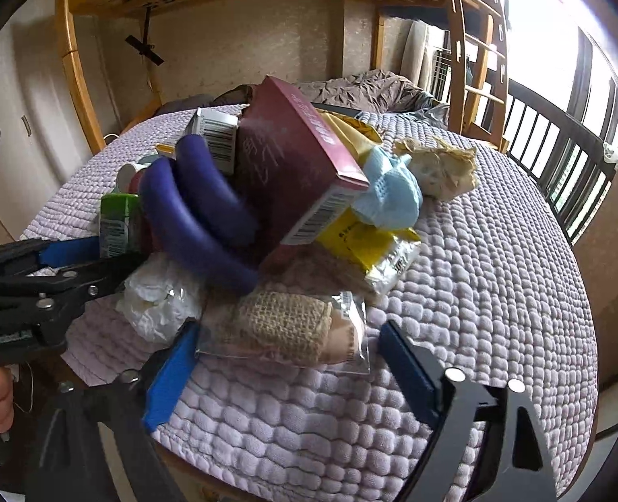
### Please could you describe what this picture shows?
Black and blue gripper fingers reach towards a heap of packets, boxes and crumpled items on a round, pale quilted surface, with a wooden frame and ladder, and a dark railing, in the background.

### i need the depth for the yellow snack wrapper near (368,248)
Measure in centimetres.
15.3 cm.

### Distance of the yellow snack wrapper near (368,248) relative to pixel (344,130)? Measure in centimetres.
8.2 cm.

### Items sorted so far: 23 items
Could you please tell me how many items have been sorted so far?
23 items

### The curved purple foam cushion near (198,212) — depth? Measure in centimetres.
9.6 cm.

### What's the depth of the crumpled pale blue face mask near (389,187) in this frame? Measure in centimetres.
13.5 cm.

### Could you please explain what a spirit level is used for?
A spirit level is used to check whether a surface is perfectly horizontal or vertical.

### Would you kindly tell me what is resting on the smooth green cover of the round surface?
The cover is actually pale grey-lilac and textured rather than smooth and green, and a pile of wrappers, boxes and other small items rests on it.

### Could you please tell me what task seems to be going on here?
A gripper seems to be reaching for a clear plastic packet at the front of a pile of mixed items, perhaps to pick it up or sort it.

